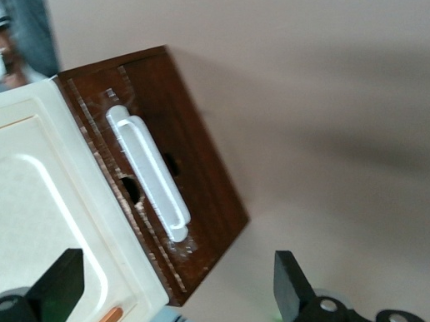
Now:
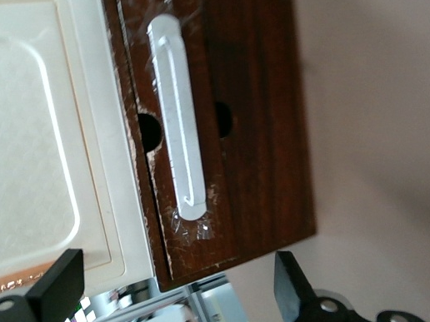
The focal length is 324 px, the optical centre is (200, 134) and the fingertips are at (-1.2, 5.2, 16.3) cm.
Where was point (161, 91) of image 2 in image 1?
[131, 157]
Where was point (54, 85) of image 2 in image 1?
[54, 179]
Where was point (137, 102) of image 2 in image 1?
[118, 171]
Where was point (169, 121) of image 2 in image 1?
[144, 176]
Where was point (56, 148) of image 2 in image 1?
[69, 229]
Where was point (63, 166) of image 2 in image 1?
[79, 241]
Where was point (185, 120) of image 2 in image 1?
[160, 168]
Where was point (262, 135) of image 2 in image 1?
[197, 165]
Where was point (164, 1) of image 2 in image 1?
[109, 96]
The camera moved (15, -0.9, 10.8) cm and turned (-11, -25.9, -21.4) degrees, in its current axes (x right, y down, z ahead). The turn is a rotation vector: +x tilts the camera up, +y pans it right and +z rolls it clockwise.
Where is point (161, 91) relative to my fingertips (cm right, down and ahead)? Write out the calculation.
In image 1: (131, 157)
Lens distortion: small
Without the rotation = (131, 157) rotated by (11, 25.9, 21.4) degrees = (285, 96)
Disparity in x = 285 − 161 = 124 px
Pixels from centre = 285 − 200 = 85 px
Depth = (focal length × move right − pixels from centre × move ahead) / disparity = (324 × 15 − 85 × 10.8) / 124 = (4860 − 918) / 124 = 3942 / 124 = 31.8 cm
Right of the camera = (x − centre x) × depth / focal length = (161 − 200) × 31.8 / 324 = -3.8 cm
Down from the camera = (y − centre y) × depth / focal length = (91 − 134) × 31.8 / 324 = -4.2 cm
From the fingertips = (right, down, depth) − fingertips = (-3.8, -4.2, 31.8) − (-1.2, 5.2, 16.3) = (-2.6, -9.4, 15.5) cm
Is that point where the fingertips would close? no
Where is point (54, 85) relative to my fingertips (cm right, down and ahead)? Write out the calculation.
In image 1: (54, 179)
Lens distortion: small
Without the rotation = (54, 179) rotated by (11, 25.9, 21.4) degrees = (212, 90)
Disparity in x = 212 − 54 = 158 px
Pixels from centre = 212 − 200 = 12 px
Depth = (focal length × move right − pixels from centre × move ahead) / disparity = (324 × 15 − 12 × 10.8) / 158 = (4860 − 129.6) / 158 = 4730.4 / 158 = 29.9 cm
Right of the camera = (x − centre x) × depth / focal length = (54 − 200) × 29.9 / 324 = -13.5 cm
Down from the camera = (y − centre y) × depth / focal length = (85 − 134) × 29.9 / 324 = -4.5 cm
From the fingertips = (right, down, depth) − fingertips = (-13.5, -4.5, 29.9) − (-1.2, 5.2, 16.3) = (-12.3, -9.7, 13.6) cm
Is that point where the fingertips would close? no
